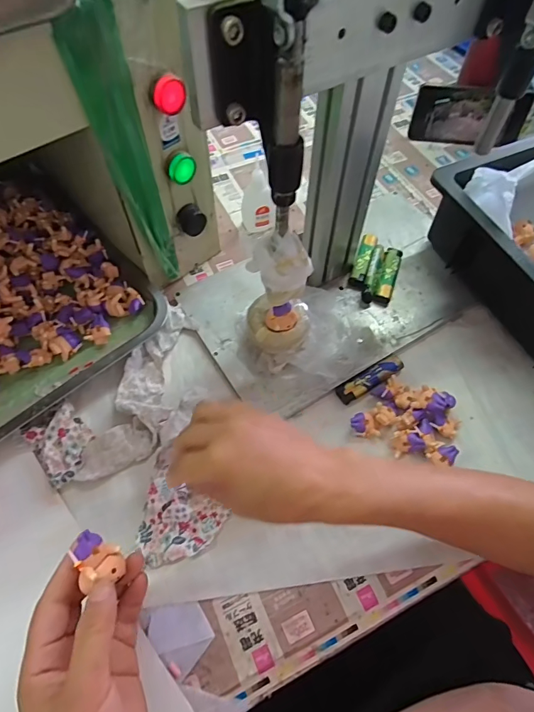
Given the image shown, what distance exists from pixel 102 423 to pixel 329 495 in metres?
0.253

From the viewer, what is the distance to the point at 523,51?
0.310m

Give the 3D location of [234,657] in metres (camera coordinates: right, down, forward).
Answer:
(-0.025, 0.237, 0.322)

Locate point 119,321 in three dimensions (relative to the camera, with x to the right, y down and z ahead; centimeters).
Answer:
(-16.4, -3.9, 45.6)

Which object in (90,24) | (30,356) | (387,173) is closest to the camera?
(90,24)

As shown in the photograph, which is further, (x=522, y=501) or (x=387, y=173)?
(x=387, y=173)

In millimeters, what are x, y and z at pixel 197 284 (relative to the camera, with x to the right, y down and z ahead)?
(-84, -86, 494)

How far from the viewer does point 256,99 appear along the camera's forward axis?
0.242 m

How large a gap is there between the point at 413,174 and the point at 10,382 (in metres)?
0.595

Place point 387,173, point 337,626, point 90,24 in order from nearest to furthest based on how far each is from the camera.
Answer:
1. point 90,24
2. point 337,626
3. point 387,173

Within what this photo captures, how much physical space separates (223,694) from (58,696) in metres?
0.133

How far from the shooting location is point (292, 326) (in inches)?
16.15

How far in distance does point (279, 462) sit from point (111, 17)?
0.321 meters

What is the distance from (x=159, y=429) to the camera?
15.67 inches

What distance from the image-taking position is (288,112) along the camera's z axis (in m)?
0.229

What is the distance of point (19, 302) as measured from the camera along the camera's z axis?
1.473 feet

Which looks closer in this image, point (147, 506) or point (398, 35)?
point (398, 35)

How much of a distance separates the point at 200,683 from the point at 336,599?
12.2 cm

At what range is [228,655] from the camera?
1.059ft

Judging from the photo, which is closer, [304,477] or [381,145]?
[304,477]

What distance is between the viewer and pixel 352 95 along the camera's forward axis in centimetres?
31.0

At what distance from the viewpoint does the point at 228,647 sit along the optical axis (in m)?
0.325

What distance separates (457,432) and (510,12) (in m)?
0.346
